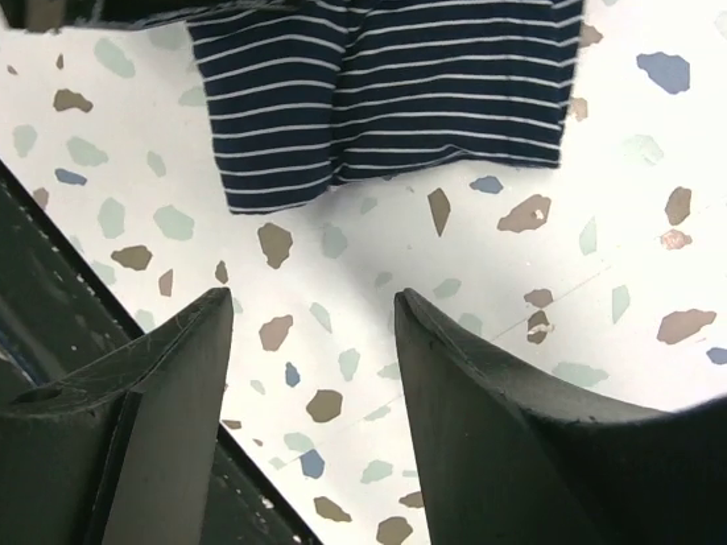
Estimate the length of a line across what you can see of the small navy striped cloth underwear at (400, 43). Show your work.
True span ≈ 12.8 cm
Edge pixels: (202, 75), (580, 15)
Span in pixels = sqrt((580 - 202)^2 + (75 - 15)^2) = 383 px
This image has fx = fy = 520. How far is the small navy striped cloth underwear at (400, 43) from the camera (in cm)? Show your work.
Distance from the camera = focal length * true span / span in pixels = 520 * 12.8 / 383 = 17.4 cm
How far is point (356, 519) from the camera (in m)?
0.25
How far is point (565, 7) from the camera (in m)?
0.17
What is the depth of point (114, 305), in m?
0.25
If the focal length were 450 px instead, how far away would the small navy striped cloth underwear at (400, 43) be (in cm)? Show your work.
Distance from the camera = focal length * true span / span in pixels = 450 * 12.8 / 383 = 15.0 cm
